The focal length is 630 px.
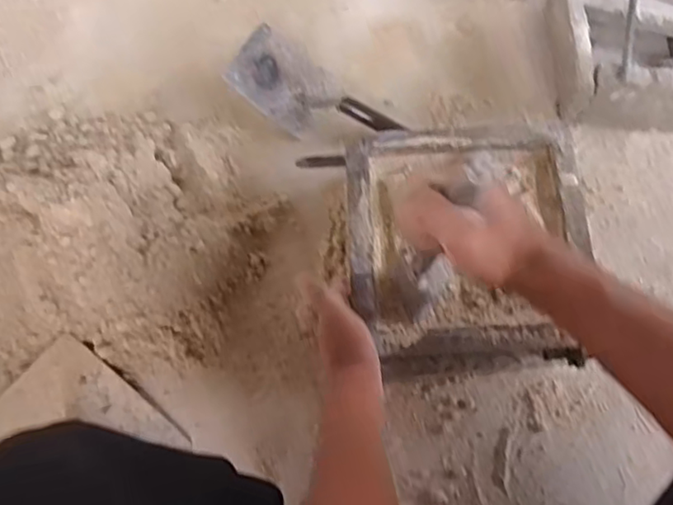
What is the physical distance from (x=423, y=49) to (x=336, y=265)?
34.5 centimetres

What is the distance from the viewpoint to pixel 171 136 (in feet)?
2.740

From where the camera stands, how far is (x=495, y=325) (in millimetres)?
604

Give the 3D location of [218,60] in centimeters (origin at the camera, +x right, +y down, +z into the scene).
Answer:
(-16.8, -27.3, 91.9)

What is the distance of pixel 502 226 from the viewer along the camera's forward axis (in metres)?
0.385

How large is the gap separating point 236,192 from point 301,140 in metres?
0.107

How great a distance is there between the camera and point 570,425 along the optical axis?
0.679m

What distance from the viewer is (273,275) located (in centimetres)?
77.3

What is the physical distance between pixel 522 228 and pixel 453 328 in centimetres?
23.3

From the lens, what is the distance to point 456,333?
60.5 centimetres

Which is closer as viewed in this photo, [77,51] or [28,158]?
[28,158]

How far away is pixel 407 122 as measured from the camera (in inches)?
33.18

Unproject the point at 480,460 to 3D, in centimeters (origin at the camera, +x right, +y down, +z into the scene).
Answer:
(15.6, 22.6, 67.5)

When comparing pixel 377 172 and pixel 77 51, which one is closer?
pixel 377 172

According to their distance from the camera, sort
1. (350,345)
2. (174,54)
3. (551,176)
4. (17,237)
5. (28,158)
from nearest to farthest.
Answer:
(350,345) < (551,176) < (17,237) < (28,158) < (174,54)

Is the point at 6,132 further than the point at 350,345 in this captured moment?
Yes

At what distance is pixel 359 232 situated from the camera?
652mm

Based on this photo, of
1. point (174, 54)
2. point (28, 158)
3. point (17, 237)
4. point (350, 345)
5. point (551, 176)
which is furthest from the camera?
point (174, 54)

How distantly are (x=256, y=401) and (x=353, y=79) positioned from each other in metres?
0.452

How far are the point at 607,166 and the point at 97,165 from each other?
0.637 meters

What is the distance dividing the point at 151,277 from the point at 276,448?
0.240 metres

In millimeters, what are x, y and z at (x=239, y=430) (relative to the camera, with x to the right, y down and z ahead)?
(-107, 197, 701)

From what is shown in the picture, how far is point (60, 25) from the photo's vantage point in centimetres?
97.2
